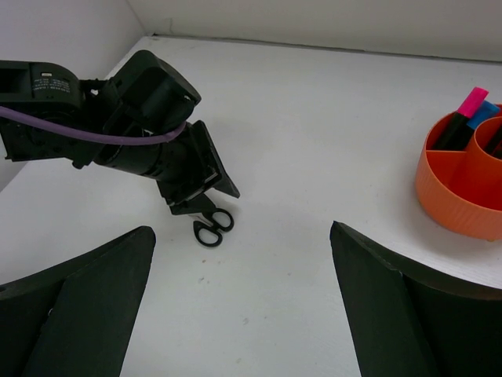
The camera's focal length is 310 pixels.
(1) From the fingertips, how far forward (along the gripper axis) is the scissors (m)? Leave out the unit.
Solution: 0.196
(2) By how much, and which way, is the scissors off to the side of the gripper (m)? Leave out the unit. Positive means right.
Solution: -0.066
(3) Operator check: the pink-capped marker seen at column 447, row 141 left or right of TCP?
Solution: right
(4) Robot, how far forward along the gripper's axis is the pink-capped marker seen at column 447, row 141 from your fingertips (m)? Leave out the unit.
Solution: 0.199
